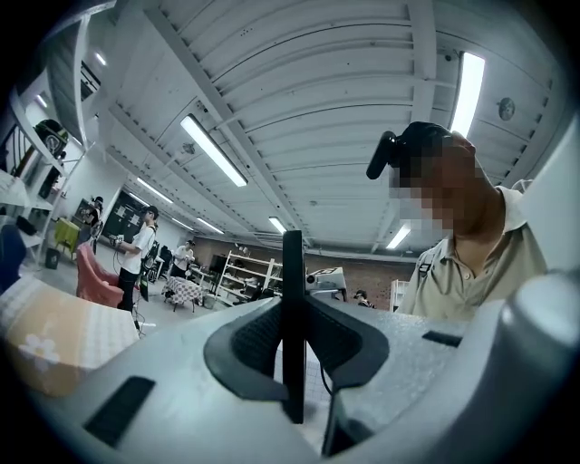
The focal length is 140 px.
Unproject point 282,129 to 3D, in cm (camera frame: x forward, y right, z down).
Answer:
(139.4, -11.7, -120.8)

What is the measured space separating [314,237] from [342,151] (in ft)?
9.805

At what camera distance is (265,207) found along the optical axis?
3241 mm

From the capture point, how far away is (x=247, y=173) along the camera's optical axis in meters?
2.256

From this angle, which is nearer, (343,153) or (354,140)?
(354,140)

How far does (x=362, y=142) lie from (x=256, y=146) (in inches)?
53.76

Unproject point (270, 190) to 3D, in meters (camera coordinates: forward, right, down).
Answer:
(2.208, -0.360, -0.676)

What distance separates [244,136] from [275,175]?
0.812 metres

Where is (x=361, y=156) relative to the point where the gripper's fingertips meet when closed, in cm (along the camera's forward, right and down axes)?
(136.1, 84.7, -98.6)

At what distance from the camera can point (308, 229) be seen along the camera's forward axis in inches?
150.99

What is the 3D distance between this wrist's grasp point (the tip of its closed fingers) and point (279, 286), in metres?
4.369

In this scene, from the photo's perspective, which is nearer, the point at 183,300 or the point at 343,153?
the point at 343,153

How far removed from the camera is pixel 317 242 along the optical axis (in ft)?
14.138

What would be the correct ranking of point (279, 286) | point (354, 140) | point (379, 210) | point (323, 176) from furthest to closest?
1. point (279, 286)
2. point (379, 210)
3. point (323, 176)
4. point (354, 140)

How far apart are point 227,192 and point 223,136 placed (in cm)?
158.5

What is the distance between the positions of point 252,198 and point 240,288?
3.323m

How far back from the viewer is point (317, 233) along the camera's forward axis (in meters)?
3.891

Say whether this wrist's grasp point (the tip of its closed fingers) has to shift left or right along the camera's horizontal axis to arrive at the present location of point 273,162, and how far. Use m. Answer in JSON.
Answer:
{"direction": "left", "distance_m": 0.292}

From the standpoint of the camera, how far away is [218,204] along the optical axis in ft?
11.095

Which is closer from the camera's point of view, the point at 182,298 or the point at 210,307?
the point at 182,298

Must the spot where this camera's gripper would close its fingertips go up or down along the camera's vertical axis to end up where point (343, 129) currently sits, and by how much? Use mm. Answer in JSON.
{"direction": "up", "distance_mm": 1158}

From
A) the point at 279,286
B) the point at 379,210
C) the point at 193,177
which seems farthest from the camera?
the point at 279,286

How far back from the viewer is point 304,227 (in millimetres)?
3672

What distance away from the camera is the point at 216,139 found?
1634 mm

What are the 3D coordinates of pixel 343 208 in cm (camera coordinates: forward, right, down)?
(254.2, 100.4, -43.5)

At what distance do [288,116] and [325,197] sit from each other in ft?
4.794

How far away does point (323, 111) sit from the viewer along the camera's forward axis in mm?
1108
